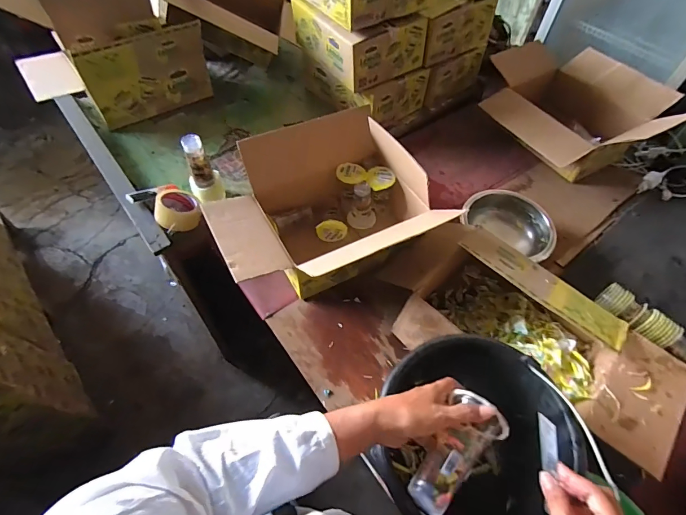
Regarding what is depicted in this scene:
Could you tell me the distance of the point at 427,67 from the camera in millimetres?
1057

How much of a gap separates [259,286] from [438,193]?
55.5 centimetres

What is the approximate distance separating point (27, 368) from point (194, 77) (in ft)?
3.02

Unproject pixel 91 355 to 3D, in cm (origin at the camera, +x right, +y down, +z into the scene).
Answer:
(-98.1, 38.2, 143.1)

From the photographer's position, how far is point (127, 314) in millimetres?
1469

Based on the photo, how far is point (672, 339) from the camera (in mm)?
740

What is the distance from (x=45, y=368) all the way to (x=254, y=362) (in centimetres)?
61.9

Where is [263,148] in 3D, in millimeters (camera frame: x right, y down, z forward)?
(-174, -238, 805)

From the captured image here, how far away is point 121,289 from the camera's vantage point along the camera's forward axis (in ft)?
5.17

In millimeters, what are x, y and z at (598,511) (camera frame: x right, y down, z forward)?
(247, 245, 354)

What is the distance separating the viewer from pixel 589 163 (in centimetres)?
101.4

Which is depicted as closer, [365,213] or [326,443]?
[326,443]

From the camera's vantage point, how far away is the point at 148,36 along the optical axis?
93.9 cm

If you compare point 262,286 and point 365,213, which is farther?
point 365,213

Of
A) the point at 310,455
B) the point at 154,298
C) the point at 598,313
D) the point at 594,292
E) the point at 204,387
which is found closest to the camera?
the point at 310,455

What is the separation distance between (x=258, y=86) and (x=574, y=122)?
1022mm

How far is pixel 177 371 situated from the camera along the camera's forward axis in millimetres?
1403

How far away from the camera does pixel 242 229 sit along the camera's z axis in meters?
0.76

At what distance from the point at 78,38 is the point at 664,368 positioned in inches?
55.97

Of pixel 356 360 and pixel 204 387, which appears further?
pixel 204 387

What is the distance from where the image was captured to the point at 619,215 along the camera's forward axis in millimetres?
1002

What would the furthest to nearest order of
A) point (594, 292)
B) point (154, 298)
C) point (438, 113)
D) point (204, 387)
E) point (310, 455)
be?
point (154, 298), point (204, 387), point (438, 113), point (594, 292), point (310, 455)

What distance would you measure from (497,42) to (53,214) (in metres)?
2.18
